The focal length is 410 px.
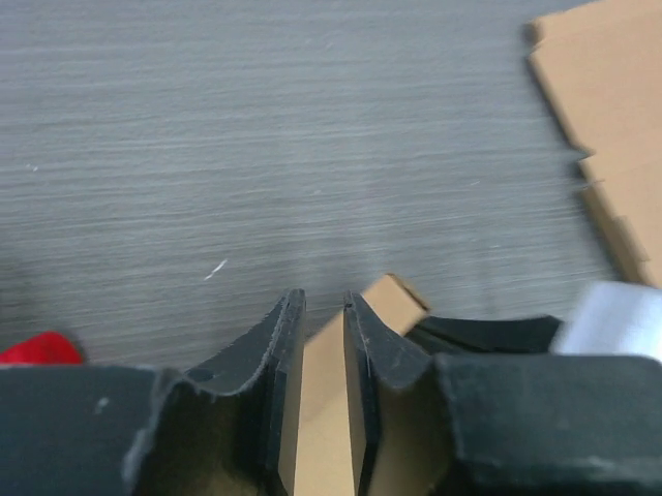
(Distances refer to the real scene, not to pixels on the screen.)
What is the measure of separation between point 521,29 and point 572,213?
0.21 metres

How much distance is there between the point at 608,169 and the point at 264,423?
476 mm

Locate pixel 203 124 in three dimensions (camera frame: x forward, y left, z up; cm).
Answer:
(36.8, 11.7, 11.4)

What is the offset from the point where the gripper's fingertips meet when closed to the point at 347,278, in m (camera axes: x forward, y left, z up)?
(0.209, -0.017, -0.007)

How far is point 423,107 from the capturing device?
403 mm

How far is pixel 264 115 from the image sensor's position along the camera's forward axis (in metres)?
0.38

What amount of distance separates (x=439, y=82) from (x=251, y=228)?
242mm

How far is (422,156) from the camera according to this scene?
39.2 cm

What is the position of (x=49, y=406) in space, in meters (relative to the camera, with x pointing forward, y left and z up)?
(0.032, 0.022, -0.012)

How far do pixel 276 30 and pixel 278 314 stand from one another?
0.37 m

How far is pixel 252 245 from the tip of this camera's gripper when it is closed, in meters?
0.21

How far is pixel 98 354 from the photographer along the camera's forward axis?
31.9 cm

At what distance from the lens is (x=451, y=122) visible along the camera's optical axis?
40.4 centimetres

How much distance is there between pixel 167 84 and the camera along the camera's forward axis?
37.1cm

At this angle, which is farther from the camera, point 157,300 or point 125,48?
point 125,48

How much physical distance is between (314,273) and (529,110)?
0.28m

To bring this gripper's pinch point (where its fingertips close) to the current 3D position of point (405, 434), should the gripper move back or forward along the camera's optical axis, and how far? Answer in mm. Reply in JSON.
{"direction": "back", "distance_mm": 100}

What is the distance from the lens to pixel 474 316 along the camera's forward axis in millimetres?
367

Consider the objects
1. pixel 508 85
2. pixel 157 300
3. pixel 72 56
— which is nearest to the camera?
pixel 157 300

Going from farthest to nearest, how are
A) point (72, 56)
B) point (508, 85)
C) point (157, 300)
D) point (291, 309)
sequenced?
1. point (508, 85)
2. point (72, 56)
3. point (157, 300)
4. point (291, 309)

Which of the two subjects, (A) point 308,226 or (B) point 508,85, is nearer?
(A) point 308,226

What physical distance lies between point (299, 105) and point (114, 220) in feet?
0.64

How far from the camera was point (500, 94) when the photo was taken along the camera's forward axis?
16.47 inches

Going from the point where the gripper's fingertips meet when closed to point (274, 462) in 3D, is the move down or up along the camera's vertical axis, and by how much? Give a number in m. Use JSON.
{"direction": "down", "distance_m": 0.017}

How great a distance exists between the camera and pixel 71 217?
33.7cm

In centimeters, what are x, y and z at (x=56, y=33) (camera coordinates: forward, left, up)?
(36.6, 25.1, 19.8)
